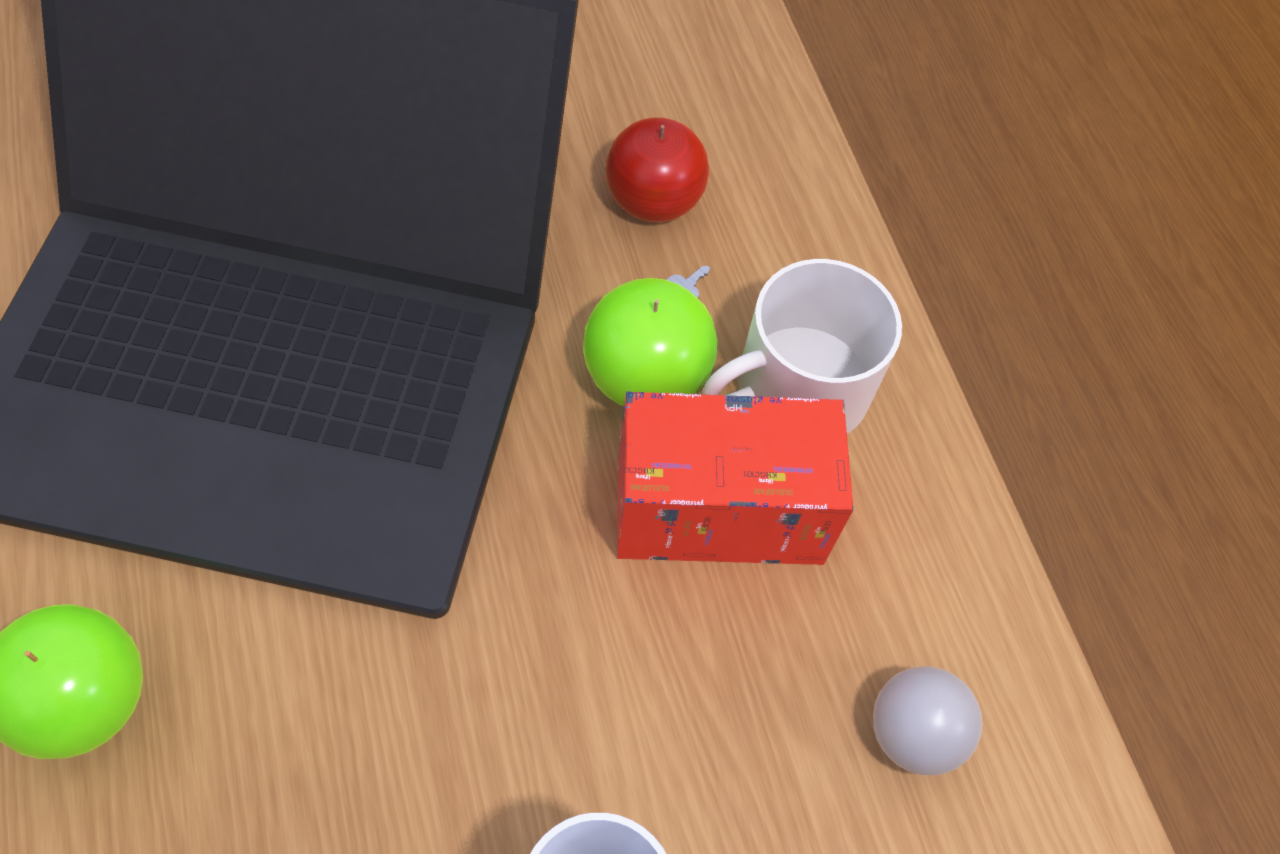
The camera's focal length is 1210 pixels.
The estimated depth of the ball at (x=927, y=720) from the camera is 62.0 centimeters.
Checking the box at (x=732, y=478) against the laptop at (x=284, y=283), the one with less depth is the box.
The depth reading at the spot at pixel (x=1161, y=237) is 203.1 centimeters.
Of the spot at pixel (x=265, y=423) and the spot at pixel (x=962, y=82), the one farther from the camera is the spot at pixel (x=962, y=82).
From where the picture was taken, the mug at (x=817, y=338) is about 78.8 centimeters away.
